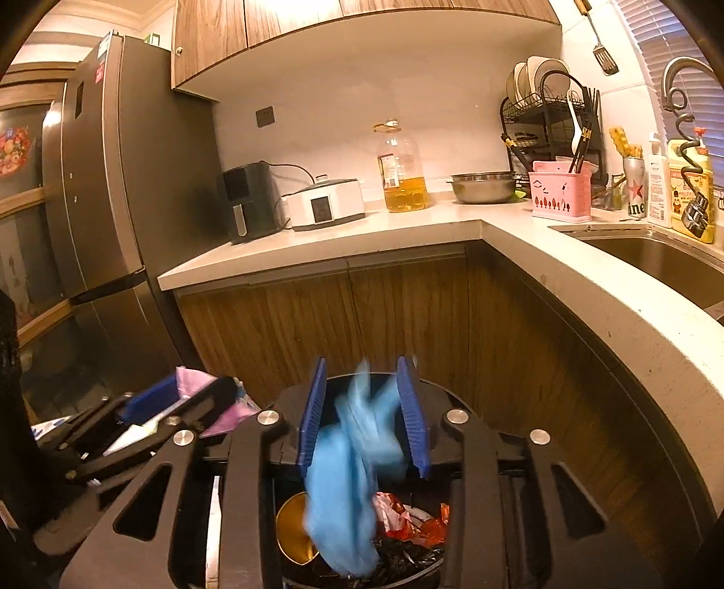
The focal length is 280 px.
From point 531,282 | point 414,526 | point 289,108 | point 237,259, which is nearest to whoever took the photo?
point 414,526

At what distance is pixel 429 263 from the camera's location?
2.174ft

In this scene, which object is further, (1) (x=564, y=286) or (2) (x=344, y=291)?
(2) (x=344, y=291)

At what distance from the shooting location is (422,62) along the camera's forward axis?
869 millimetres

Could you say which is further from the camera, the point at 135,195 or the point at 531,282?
the point at 135,195

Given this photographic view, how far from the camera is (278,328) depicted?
0.782 meters

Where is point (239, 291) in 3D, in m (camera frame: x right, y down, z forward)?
(-0.346, -0.017, 0.752)

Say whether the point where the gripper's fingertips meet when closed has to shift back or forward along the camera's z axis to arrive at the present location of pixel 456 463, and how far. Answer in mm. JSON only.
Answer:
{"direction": "back", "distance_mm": 64}

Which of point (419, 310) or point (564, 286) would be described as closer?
point (564, 286)

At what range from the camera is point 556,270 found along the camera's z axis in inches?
10.73

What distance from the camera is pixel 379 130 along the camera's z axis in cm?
86.5

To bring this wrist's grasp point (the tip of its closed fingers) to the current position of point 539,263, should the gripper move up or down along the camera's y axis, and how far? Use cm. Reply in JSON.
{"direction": "up", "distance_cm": 8.1}

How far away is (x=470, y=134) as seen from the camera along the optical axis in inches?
38.47

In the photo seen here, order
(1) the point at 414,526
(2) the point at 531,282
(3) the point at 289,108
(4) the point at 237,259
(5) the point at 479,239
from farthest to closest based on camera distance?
(3) the point at 289,108 → (4) the point at 237,259 → (5) the point at 479,239 → (2) the point at 531,282 → (1) the point at 414,526

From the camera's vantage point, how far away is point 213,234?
3.515 feet

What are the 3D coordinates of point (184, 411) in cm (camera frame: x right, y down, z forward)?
(-8.1, 5.2, 10.2)

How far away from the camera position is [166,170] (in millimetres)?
769

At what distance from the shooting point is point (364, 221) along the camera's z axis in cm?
83.9

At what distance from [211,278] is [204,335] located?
0.770ft

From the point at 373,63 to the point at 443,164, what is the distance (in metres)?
0.557

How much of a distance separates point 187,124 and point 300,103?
1.666 ft

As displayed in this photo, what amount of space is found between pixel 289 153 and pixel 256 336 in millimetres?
805

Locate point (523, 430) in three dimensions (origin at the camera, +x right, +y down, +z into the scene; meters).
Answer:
(0.332, 0.271, 0.450)

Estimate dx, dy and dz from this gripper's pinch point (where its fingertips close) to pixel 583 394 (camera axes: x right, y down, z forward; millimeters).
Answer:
(276, 84, 118)

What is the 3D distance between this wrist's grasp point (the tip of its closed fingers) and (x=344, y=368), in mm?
704

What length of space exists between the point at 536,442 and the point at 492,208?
0.844 metres

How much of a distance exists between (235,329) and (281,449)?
821mm
